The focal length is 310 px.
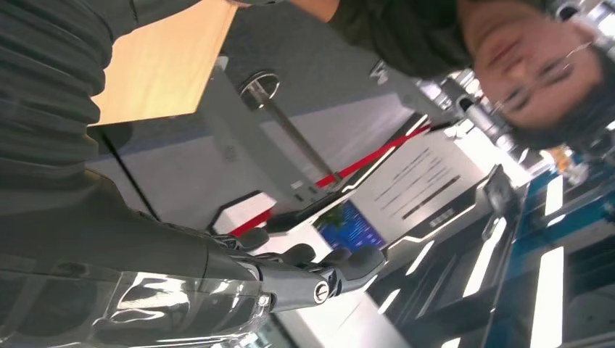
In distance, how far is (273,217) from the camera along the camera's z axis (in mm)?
1527

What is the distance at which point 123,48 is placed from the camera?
48.8 centimetres
